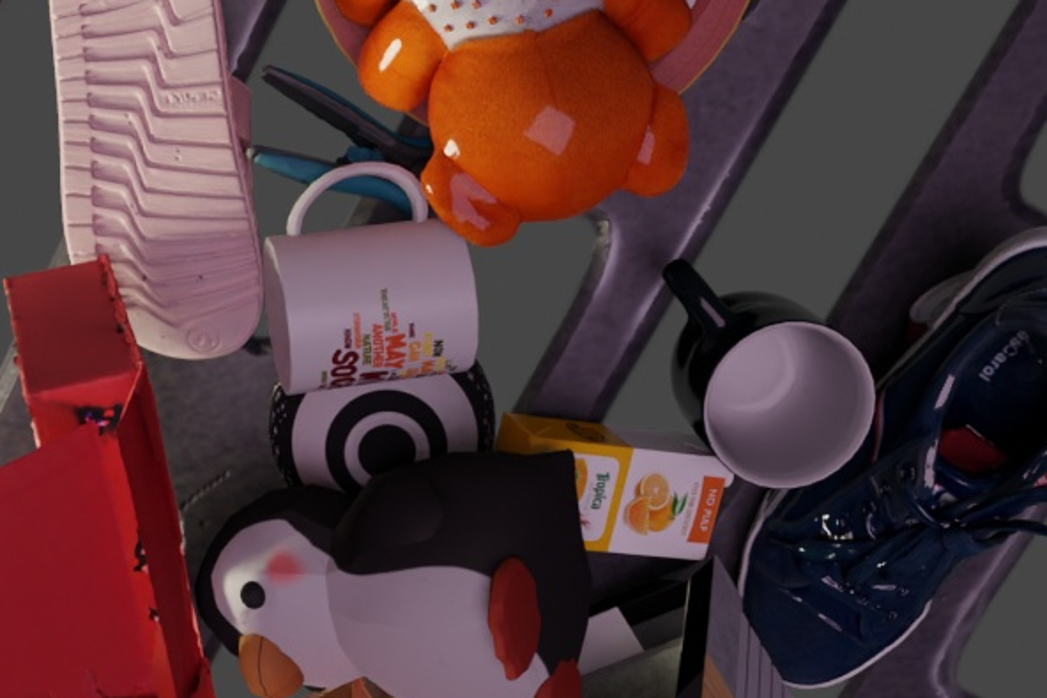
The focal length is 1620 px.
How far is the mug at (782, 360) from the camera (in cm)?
82.0
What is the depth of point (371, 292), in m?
0.739
